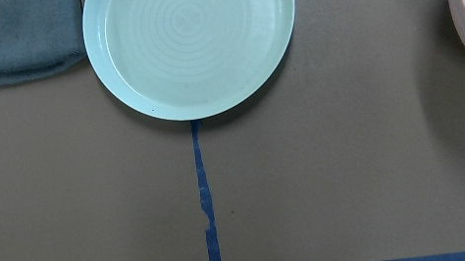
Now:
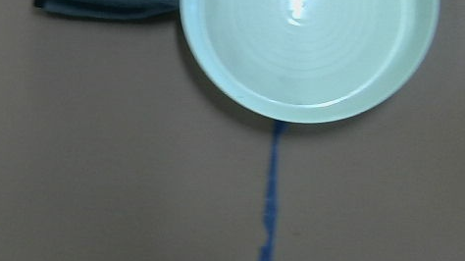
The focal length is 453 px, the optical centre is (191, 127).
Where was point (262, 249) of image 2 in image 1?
[207, 232]
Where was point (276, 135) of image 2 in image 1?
[194, 133]
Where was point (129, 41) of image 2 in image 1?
[62, 91]
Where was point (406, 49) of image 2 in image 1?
[283, 29]
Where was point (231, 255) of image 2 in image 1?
[182, 243]
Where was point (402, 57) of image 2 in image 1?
[281, 37]
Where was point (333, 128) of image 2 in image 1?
[240, 114]
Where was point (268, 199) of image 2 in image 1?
[201, 189]
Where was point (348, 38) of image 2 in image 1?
[233, 35]
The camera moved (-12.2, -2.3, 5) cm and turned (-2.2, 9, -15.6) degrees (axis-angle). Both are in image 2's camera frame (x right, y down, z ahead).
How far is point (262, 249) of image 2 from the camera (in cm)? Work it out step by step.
Match in image 1: (207, 232)
Lens distortion: small
Corrected for the turn = (207, 232) rotated by (2.2, -9, 15.6) degrees = (110, 206)
Parallax in x = 110 - 262 = -152 px
Pixels from centre = 110 - 191 = -81 px
Depth = (focal length * move right - pixels from centre * move ahead) / parallax = (453 * (-12.2) - (-81) * 5) / (-152) = (-5526.6 - (-405)) / (-152) = -5121.6 / (-152) = 33.7 cm
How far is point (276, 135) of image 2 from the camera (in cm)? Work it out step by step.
Match in image 1: (194, 133)
Lens distortion: small
Corrected for the turn = (194, 133) rotated by (2.2, -9, 15.6) degrees = (124, 107)
Parallax in x = 124 - 276 = -152 px
Pixels from centre = 124 - 191 = -67 px
Depth = (focal length * move right - pixels from centre * move ahead) / parallax = (453 * (-12.2) - (-67) * 5) / (-152) = (-5526.6 - (-335)) / (-152) = -5191.6 / (-152) = 34.2 cm
